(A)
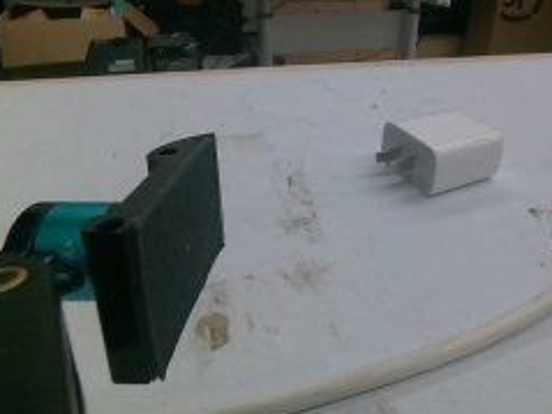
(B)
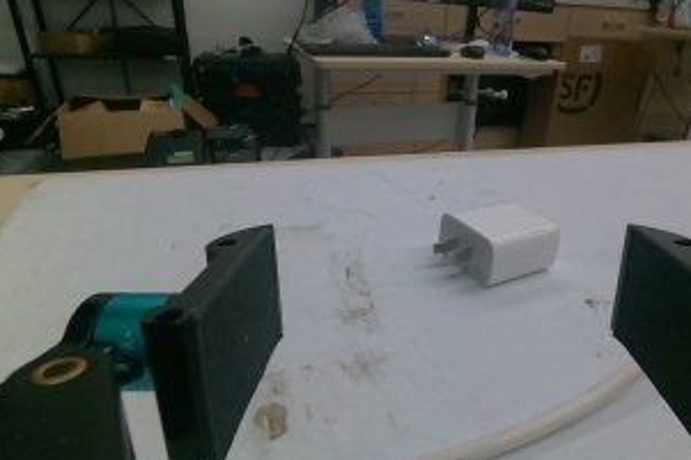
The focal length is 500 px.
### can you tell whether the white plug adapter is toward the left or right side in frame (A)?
Right.

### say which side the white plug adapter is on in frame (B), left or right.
Right.

